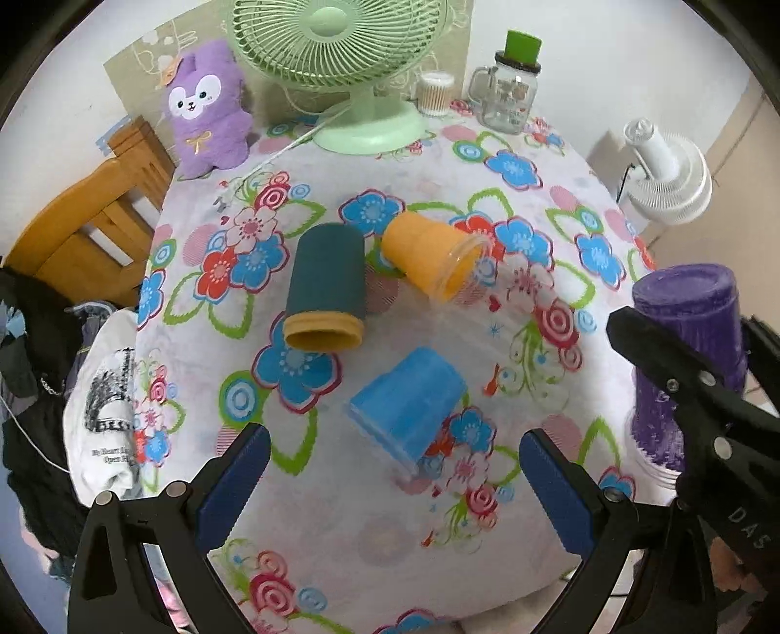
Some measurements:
(1) Which side of the purple plush toy at x=212, y=126 needs a block so the orange cup at x=437, y=256 can't slide sideways into it, left or right, from the camera's view?
(A) left
(B) right
Solution: B
(2) Suppose the image were accidentally flipped horizontally. Would the orange cup at x=437, y=256 then show up to the left or right of the purple plush toy at x=212, y=126?
(A) right
(B) left
Solution: B
